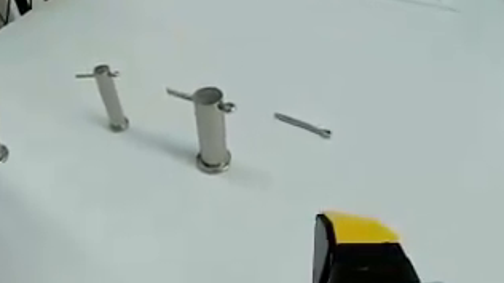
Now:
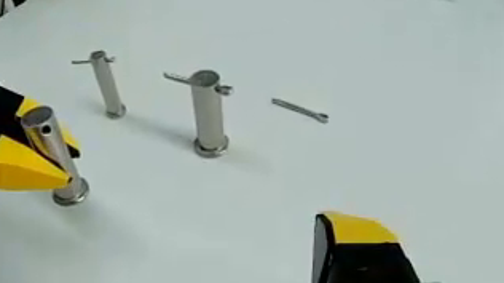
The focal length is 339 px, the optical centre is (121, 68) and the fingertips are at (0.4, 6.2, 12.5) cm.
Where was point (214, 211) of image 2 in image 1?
[215, 227]
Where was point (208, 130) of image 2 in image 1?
[210, 145]
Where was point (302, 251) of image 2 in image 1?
[303, 258]
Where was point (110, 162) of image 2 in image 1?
[113, 175]
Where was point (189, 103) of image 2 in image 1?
[191, 119]
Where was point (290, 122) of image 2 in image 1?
[293, 137]
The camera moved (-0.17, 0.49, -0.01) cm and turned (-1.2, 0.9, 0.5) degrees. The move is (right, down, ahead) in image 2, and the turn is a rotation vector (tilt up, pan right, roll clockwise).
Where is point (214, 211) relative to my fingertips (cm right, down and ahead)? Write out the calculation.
In image 1: (215, 227)
Lens distortion: too large to triangulate
Depth by eye ≈ 19.8 cm
Right of the camera ≈ 5.9 cm
Down from the camera ≈ 9.2 cm
From the fingertips = (right, down, depth) − fingertips = (5.9, 9.2, 19.8) − (0.4, 6.2, 12.5) = (5.5, 3.0, 7.3) cm
Would closing now pinch that exact spot? no
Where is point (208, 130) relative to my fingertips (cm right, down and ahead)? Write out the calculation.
In image 1: (210, 145)
Lens distortion: small
With the camera's turn undone = (210, 145) rotated by (1.2, -0.9, -0.5) degrees = (205, 137)
Parallax in y = 137 − 130 = 7 px, too small to triangulate
Depth by eye ≈ 22.7 cm
Right of the camera ≈ 6.0 cm
Down from the camera ≈ 4.3 cm
From the fingertips = (right, down, depth) − fingertips = (6.0, 4.3, 22.7) − (0.4, 6.2, 12.5) = (5.6, -1.9, 10.2) cm
Would closing now pinch that exact spot? no
